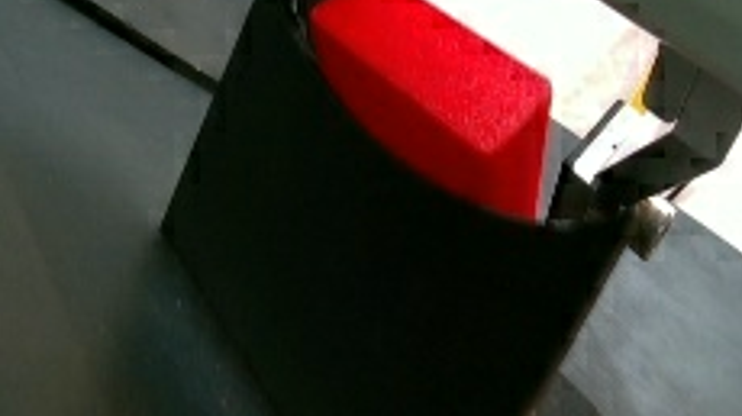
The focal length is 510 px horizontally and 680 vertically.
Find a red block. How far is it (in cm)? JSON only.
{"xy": [456, 108], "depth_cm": 11.1}
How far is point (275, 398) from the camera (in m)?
0.13
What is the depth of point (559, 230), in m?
0.10
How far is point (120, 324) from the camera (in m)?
0.11
